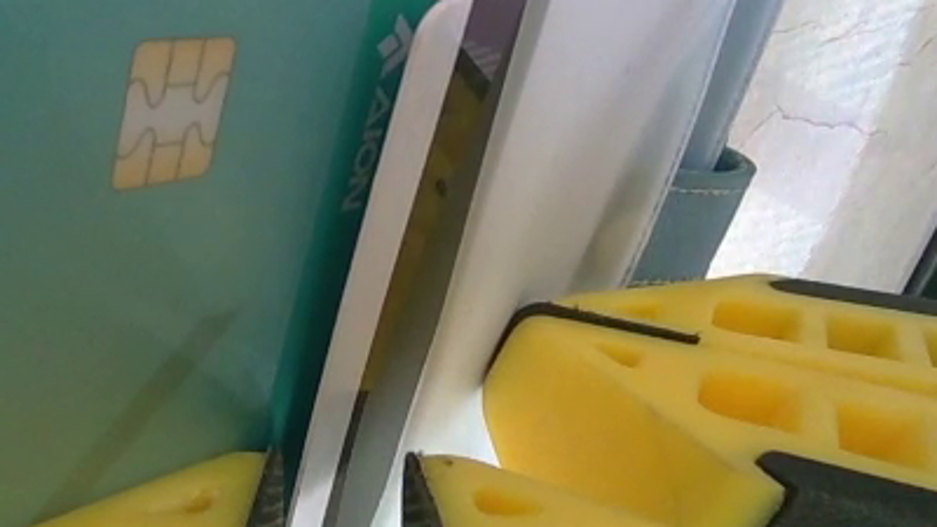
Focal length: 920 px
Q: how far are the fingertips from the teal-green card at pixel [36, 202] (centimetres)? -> 5.1
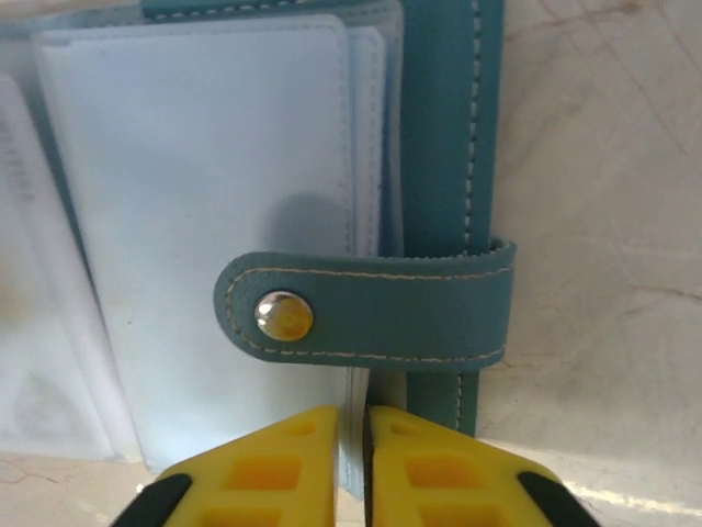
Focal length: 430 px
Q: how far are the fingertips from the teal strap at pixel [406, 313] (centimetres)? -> 3.7
